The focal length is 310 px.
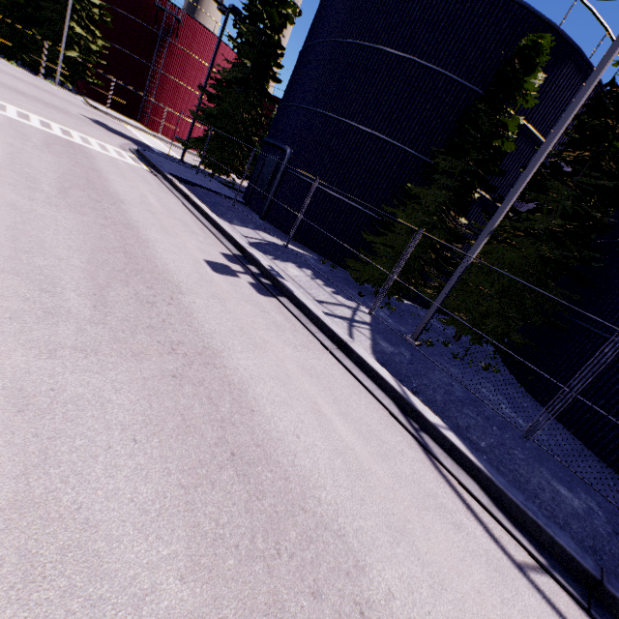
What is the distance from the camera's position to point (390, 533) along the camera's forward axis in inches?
134

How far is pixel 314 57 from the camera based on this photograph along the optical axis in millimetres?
15938

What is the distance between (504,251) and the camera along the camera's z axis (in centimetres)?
1112

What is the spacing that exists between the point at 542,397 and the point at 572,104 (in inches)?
346

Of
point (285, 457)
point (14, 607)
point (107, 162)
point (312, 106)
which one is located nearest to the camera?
point (14, 607)

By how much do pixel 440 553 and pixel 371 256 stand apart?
1204cm

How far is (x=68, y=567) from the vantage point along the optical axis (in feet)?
6.63

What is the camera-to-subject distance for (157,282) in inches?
230

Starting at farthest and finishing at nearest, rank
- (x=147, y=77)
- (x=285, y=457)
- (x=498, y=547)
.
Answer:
(x=147, y=77)
(x=498, y=547)
(x=285, y=457)

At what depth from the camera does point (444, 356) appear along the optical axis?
10312mm

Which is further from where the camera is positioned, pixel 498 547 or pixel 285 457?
pixel 498 547

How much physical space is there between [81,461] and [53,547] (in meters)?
0.65

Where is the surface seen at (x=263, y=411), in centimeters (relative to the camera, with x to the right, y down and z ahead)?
(-62, 137, 415)

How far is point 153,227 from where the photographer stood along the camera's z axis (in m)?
8.34

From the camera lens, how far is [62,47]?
91.8 feet

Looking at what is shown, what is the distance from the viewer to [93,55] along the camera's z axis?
3128cm

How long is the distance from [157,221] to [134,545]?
8.58m

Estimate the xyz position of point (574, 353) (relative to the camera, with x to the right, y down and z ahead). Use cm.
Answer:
(887, 148, 1038)

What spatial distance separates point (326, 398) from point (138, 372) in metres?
2.80

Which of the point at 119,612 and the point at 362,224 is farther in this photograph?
the point at 362,224

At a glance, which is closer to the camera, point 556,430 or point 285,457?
point 285,457

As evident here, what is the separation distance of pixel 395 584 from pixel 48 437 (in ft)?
11.2

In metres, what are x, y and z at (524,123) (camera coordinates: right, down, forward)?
(9.32, -8.06, 13.41)
